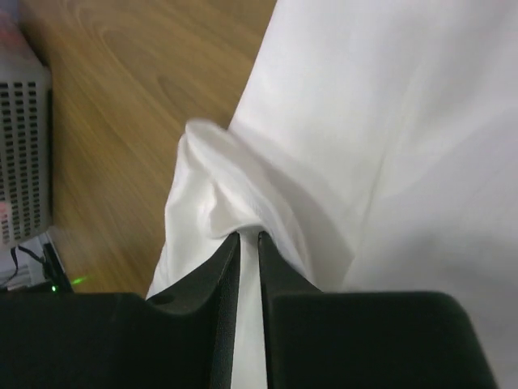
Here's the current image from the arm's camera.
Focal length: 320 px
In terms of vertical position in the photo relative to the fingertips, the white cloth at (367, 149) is further up.
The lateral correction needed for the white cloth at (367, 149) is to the right.
